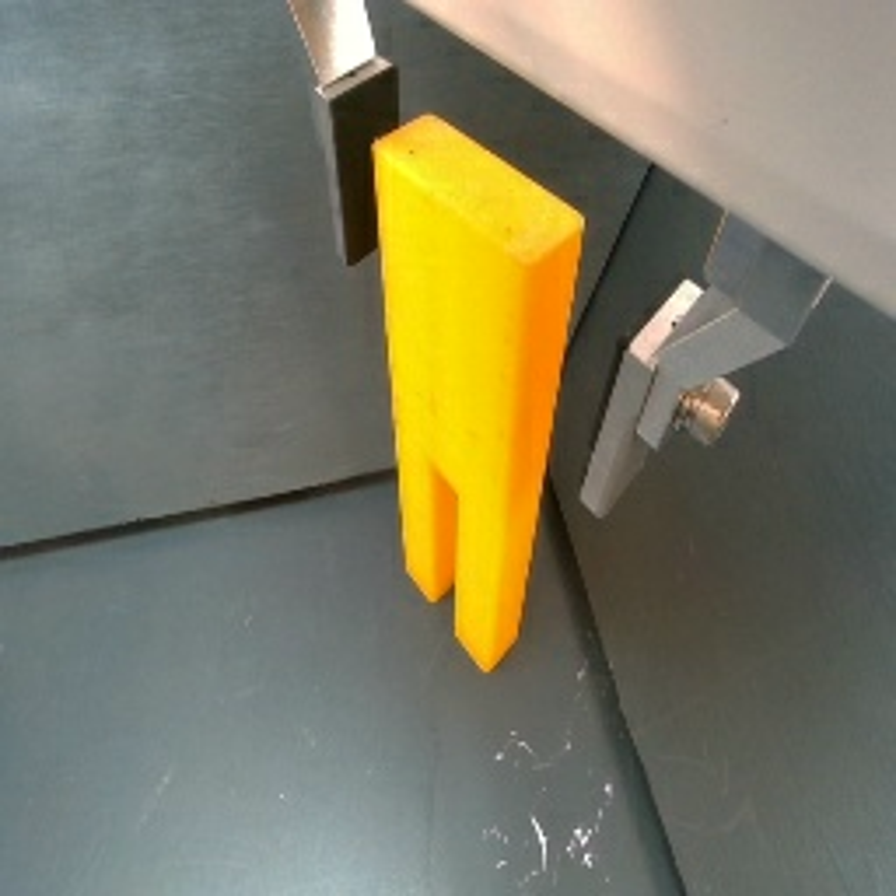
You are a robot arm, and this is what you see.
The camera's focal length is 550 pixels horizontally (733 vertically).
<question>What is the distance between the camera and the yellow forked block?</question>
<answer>around 122 millimeters</answer>
